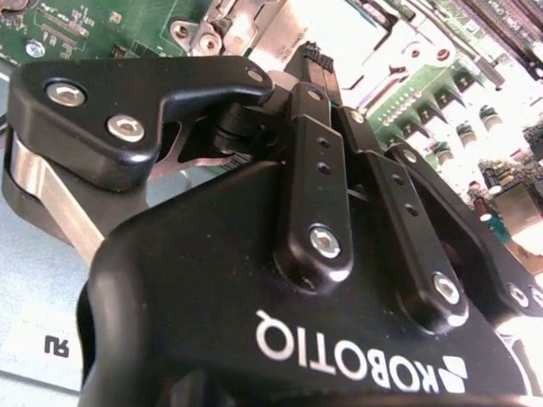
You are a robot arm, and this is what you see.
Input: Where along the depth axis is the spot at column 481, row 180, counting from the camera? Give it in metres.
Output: 0.201
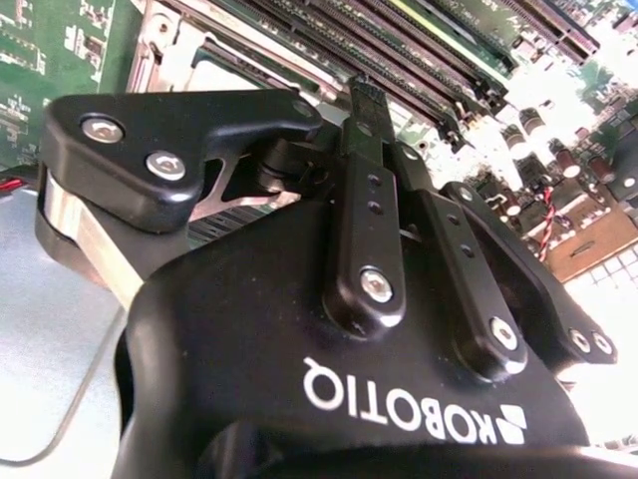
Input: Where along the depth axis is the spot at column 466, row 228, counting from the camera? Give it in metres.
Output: 0.092
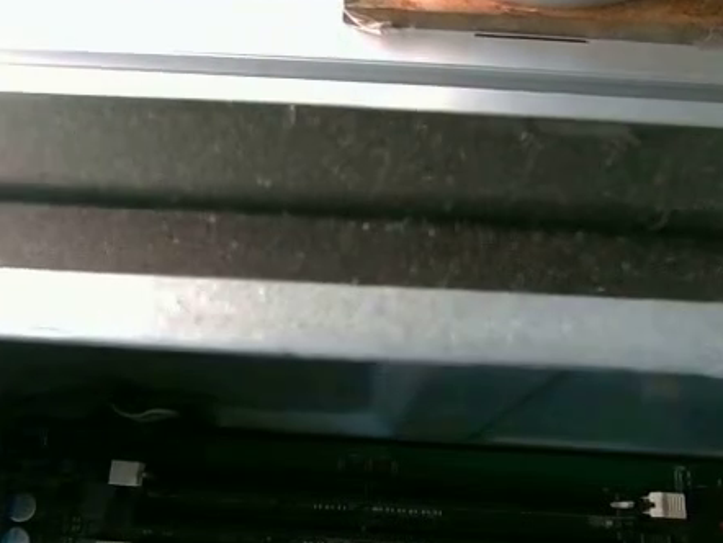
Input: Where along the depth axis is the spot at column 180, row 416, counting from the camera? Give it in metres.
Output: 0.177
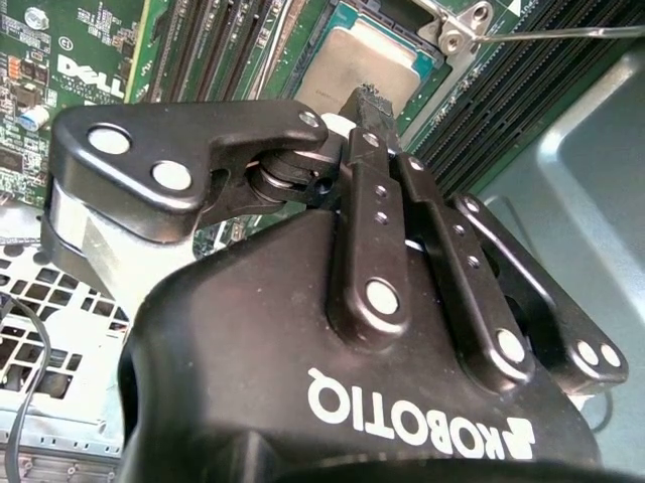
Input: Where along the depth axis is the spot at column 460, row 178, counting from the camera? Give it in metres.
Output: 0.205
